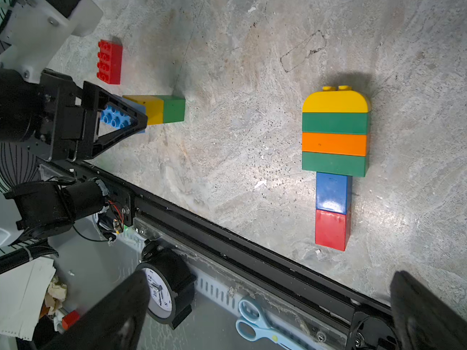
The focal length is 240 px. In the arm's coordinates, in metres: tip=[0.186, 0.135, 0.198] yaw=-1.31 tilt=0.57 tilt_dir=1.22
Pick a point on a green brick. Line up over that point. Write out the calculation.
Green brick: pixel (328, 163)
Where the gripper would land: (345, 179)
Error right in the picture ≈ -0.017 m
Error up in the picture ≈ 0.014 m
Picture right, in the arm's axes = (cos(yaw), sin(yaw)) = (cos(-1.31), sin(-1.31)) = (0.258, -0.966)
Picture up, in the arm's axes = (-sin(yaw), cos(yaw)) = (0.966, 0.258)
Move = error right × picture right + error up × picture up = -0.017 × (0.258, -0.966) + 0.014 × (0.966, 0.258) = (0.009, 0.020) m
Target = tip + move = (0.186, 0.135) + (0.009, 0.020) = (0.195, 0.155) m
Length of the move = √(0.009² + 0.020²) = 0.022 m
Lined up before the move (within 0.02 m)? 0.022 ≥ 0.02, so no
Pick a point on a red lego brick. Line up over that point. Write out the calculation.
Red lego brick: pixel (333, 225)
Where the gripper would land: (345, 179)
Error right in the picture ≈ -0.010 m
Error up in the picture ≈ -0.048 m
Picture right, in the arm's axes = (cos(yaw), sin(yaw)) = (cos(-1.31), sin(-1.31)) = (0.258, -0.966)
Picture up, in the arm's axes = (-sin(yaw), cos(yaw)) = (0.966, 0.258)
Move = error right × picture right + error up × picture up = -0.010 × (0.258, -0.966) + (-0.048) × (0.966, 0.258) = (-0.049, -0.003) m
Target = tip + move = (0.186, 0.135) + (-0.049, -0.003) = (0.137, 0.132) m
Length of the move = √((-0.049)² + (-0.003)²) = 0.049 m
Lined up before the move (within 0.02 m)? 0.049 ≥ 0.02, so no
